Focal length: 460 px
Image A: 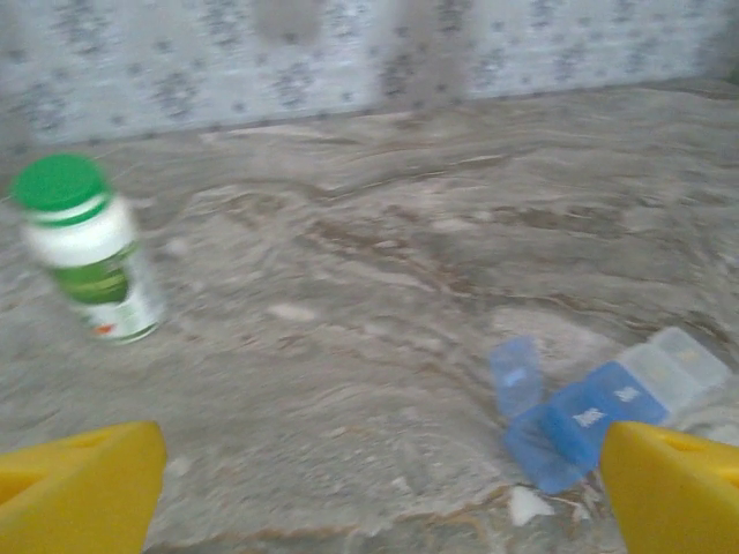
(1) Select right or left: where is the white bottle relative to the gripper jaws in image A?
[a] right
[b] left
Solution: b
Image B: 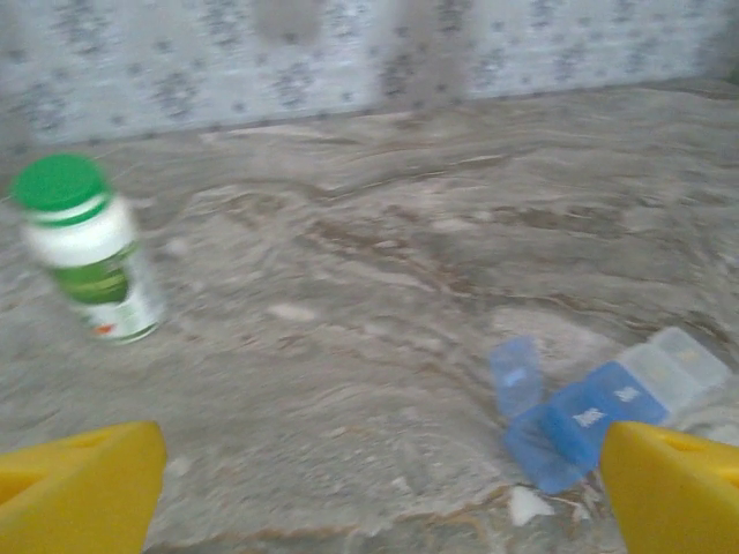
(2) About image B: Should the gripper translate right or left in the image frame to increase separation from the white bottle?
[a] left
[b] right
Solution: b
